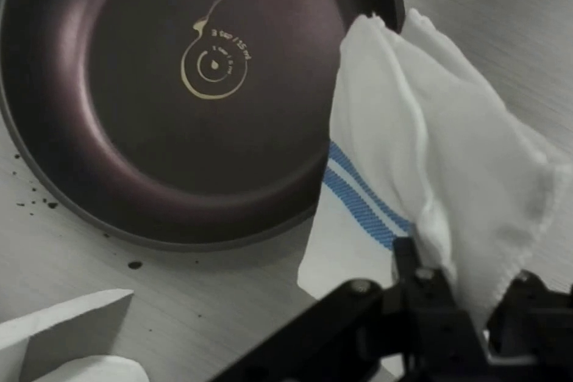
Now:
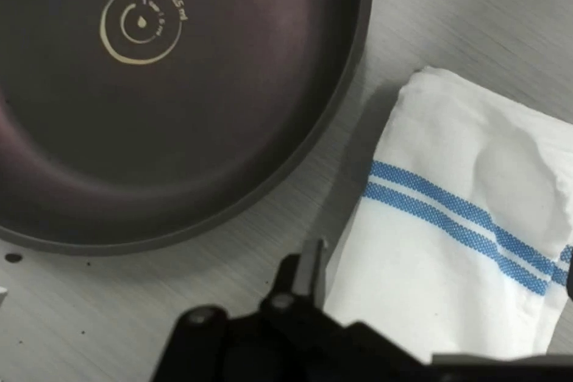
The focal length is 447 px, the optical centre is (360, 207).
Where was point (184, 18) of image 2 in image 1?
[248, 57]
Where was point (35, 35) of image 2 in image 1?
[129, 84]
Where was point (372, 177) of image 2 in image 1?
moved
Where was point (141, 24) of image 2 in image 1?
[214, 66]
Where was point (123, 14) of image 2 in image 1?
[198, 60]
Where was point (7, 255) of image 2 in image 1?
[130, 264]
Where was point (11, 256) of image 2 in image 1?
[133, 264]
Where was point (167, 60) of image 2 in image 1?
[239, 92]
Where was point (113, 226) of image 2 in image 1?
[223, 227]
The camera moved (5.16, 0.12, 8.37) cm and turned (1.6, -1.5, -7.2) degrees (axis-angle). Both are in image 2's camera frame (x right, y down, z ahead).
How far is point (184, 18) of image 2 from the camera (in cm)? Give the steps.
Match in image 1: (248, 57)
Lens distortion: small
With the camera's turn undone = (248, 57) rotated by (-1.6, 1.5, 7.2) degrees = (280, 60)
Disparity in x = 280 - 184 = 96 px
Pixels from centre = 280 - 360 = -80 px
Depth = (focal length · move right - pixels from centre · move ahead) / disparity = (447 · 5.16 - (-80) · 8.37) / 96 = (2306.52 - (-669.6)) / 96 = 2976.12 / 96 = 31.0 cm
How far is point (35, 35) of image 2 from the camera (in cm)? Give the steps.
Match in image 1: (129, 84)
Lens distortion: small
With the camera's turn undone = (129, 84) rotated by (-1.6, 1.5, 7.2) degrees = (161, 72)
Disparity in x = 161 - 35 = 126 px
Pixels from centre = 161 - 360 = -199 px
Depth = (focal length · move right - pixels from centre · move ahead) / disparity = (447 · 5.16 - (-199) · 8.37) / 126 = (2306.52 - (-1665.63)) / 126 = 3972.15 / 126 = 31.5 cm
